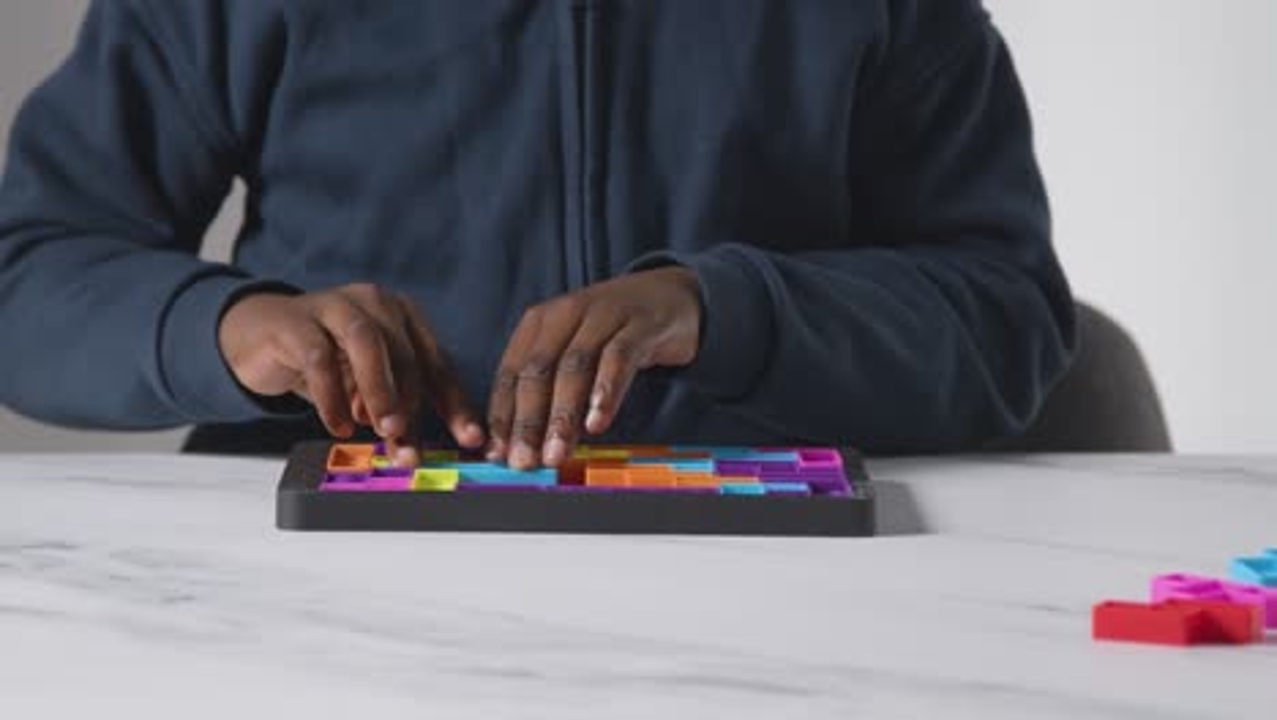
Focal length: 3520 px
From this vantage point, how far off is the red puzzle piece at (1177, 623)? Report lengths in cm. Roughly 133.1cm
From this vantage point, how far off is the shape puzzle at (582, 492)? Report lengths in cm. Roughly 154.0cm
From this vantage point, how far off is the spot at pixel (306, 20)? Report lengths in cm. Roughly 195.5cm
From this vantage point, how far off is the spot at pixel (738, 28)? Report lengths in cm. Roughly 199.5cm
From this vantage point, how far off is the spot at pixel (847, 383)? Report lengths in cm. Roughly 187.2cm
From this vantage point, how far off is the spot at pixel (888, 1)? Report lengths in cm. Roughly 202.2cm
